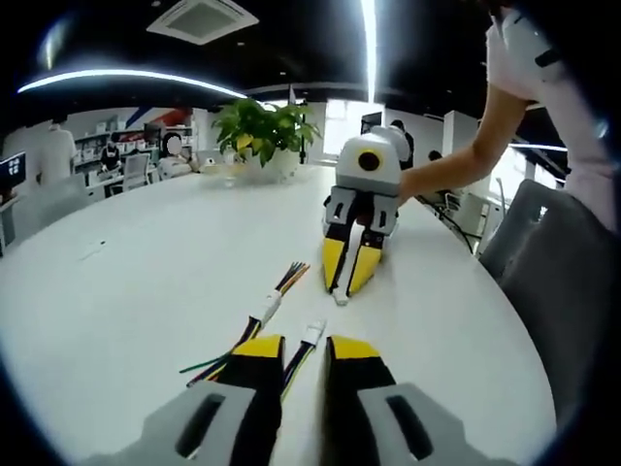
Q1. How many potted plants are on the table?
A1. Just one

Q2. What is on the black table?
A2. The table is white; it holds cables and a plant.

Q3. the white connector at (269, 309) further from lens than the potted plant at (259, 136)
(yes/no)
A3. no

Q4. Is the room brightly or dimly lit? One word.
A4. Brightly

